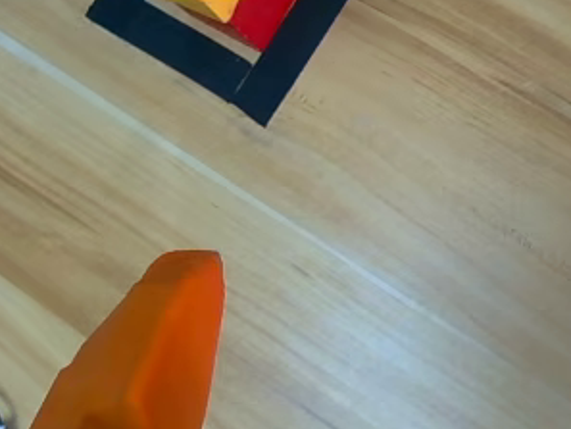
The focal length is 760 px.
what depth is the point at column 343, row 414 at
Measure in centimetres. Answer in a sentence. The point at column 343, row 414 appears at a camera distance of 31 centimeters.
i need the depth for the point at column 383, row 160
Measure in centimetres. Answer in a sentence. The camera is separated from the point at column 383, row 160 by 32 centimeters.
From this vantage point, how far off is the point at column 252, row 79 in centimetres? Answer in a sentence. The distance from the camera to the point at column 252, row 79 is 34 centimeters.
